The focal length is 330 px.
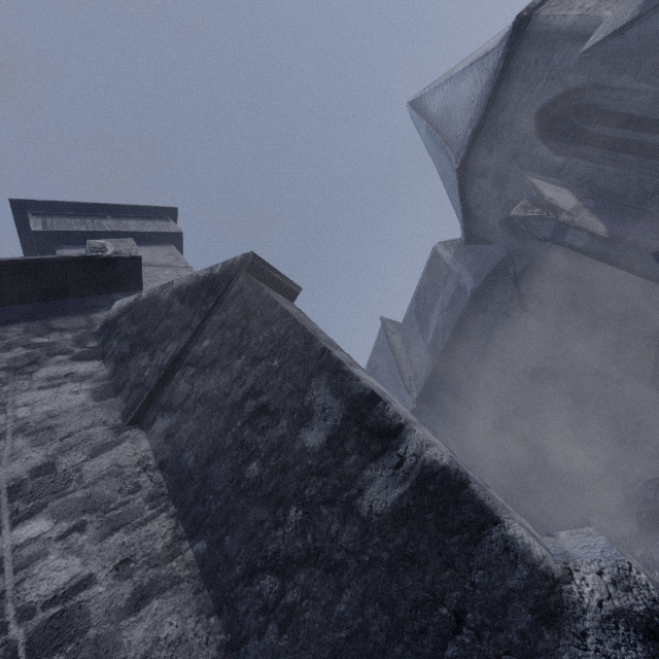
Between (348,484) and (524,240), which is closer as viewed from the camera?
(348,484)

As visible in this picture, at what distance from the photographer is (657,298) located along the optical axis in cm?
721

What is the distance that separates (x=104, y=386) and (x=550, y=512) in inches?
613

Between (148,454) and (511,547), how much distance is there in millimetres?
2426

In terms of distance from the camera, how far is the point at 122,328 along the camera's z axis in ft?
10.2

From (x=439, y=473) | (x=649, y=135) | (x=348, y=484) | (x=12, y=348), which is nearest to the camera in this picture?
(x=439, y=473)

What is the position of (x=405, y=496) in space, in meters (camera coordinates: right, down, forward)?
(0.35, 0.77, 1.52)

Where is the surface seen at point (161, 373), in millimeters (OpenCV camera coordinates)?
(-1341, 349, 2625)

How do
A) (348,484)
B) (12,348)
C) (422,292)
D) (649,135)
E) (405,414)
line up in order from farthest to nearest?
(422,292), (649,135), (12,348), (405,414), (348,484)

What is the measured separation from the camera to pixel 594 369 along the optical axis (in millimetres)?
10672

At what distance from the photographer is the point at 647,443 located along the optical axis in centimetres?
1005

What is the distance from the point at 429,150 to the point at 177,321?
11.4m

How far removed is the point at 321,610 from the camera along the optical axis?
1563mm

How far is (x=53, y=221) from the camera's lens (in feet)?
30.5

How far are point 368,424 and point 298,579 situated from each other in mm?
847

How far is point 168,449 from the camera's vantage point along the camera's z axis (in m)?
2.44

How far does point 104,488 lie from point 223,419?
967 millimetres

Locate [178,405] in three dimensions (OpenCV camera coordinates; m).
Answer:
(-1.15, 0.57, 2.50)

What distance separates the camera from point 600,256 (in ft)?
19.8

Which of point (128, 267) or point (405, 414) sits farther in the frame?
point (128, 267)

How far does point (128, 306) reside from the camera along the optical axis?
3158 mm

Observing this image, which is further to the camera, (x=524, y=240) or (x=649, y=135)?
(x=524, y=240)

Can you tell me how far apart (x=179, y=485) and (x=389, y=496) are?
1.54m
